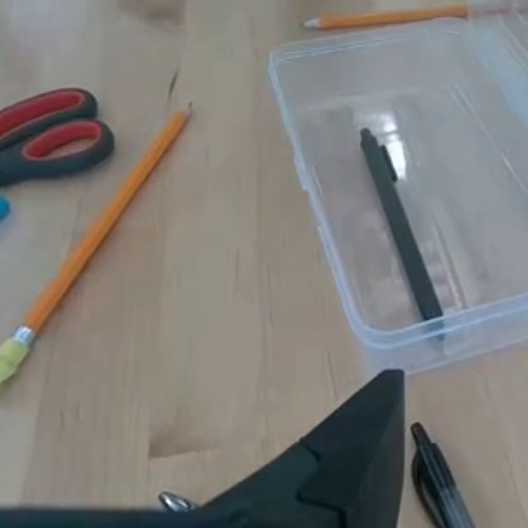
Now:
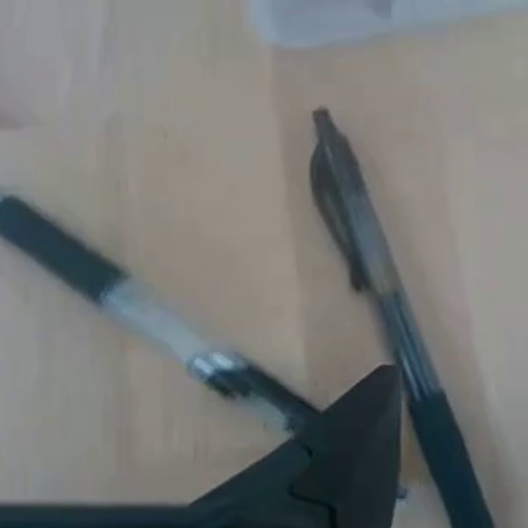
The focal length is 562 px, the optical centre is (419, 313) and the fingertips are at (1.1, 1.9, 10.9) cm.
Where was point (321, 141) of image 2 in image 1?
[418, 446]
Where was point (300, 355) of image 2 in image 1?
out of view
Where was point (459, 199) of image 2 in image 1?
[524, 484]
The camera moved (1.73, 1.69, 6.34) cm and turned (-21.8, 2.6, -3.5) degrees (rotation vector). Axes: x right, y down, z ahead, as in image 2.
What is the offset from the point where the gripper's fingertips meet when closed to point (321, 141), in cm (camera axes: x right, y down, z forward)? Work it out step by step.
In image 1: (418, 446)
Lens distortion: small
With the camera's turn undone = (418, 446) rotated by (21.8, -2.6, 3.5) degrees = (391, 228)
Shift in y = 228 - 141 = 87 px
Pixels from centre = 228 - 313 = -85 px
Depth = (focal length · move down - pixels from centre · move ahead) / shift = (562 · 1.69 - (-85) · 6.34) / 87 = (949.78 - (-538.9)) / 87 = 1488.68 / 87 = 17.1 cm
Right of the camera = (x - centre x) · depth / focal length = (321 - 419) · 17.1 / 562 = -3.0 cm
Down from the camera = (y - centre y) · depth / focal length = (141 - 313) · 17.1 / 562 = -5.2 cm
From the fingertips = (right, down, depth) - fingertips = (-3.0, -5.2, 17.1) - (1.1, 1.9, 10.9) = (-4.1, -7.1, 6.2) cm
Between the fingers? no
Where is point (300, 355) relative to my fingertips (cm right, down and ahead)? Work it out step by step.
In image 1: out of view, so can't triangulate
Depth by eye ≈ 15.3 cm
Right of the camera = (x - centre x) · depth / focal length = (300 - 419) · 15.3 / 562 = -3.2 cm
Down from the camera = (y - centre y) · depth / focal length = (355 - 313) · 15.3 / 562 = 1.1 cm
From the fingertips = (right, down, depth) - fingertips = (-3.2, 1.1, 15.3) - (1.1, 1.9, 10.9) = (-4.3, -0.8, 4.4) cm
Between the fingers? no
